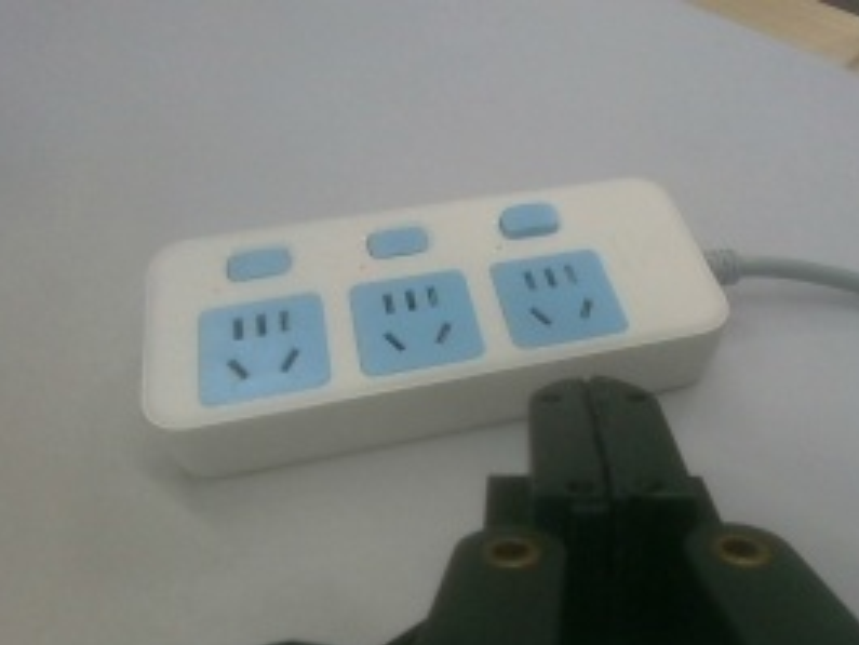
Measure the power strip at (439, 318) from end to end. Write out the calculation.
Real size ≈ 16.6 cm
Edge pixels: (143, 368), (712, 273)
Size in pixels = √((712 - 143)² + (368 - 273)²) = 577 px
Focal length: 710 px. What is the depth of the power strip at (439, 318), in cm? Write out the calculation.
Distance from the camera = focal length × real size / size in pixels = 710 × 16.6 / 577 = 20.4 cm
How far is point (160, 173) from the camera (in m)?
0.276
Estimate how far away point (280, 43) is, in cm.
33.0
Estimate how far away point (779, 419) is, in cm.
22.3
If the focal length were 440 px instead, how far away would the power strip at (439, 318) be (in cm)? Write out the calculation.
Distance from the camera = focal length × real size / size in pixels = 440 × 16.6 / 577 = 12.7 cm
